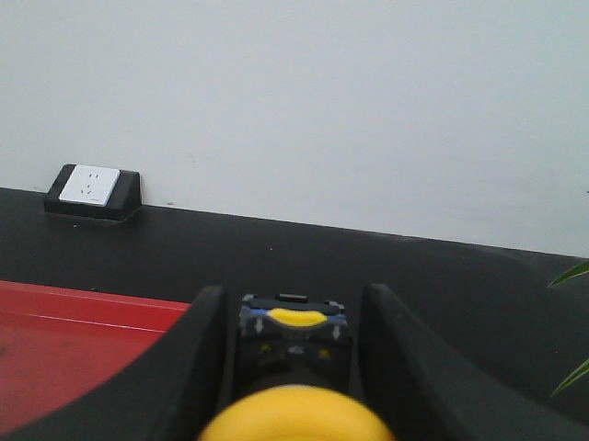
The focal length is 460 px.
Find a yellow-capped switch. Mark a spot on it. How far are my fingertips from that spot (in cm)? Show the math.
Where the fingertips would meet: at (294, 320), depth ≈ 12.0 cm
Yellow-capped switch: at (289, 317), depth ≈ 10.7 cm
Forward = object depth - fingertip depth = 10.7 - 12.0 = -1.3 cm
Right of the fingertips ≈ -0.1 cm
Down from the fingertips ≈ -0.4 cm
Total distance = √(forward² + right² + down²) = √((-1.3)² + (-0.1)² + (-0.4)²) = 1.4 cm
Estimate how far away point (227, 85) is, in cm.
81.2
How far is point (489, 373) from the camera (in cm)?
54.8
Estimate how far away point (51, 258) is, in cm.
69.4
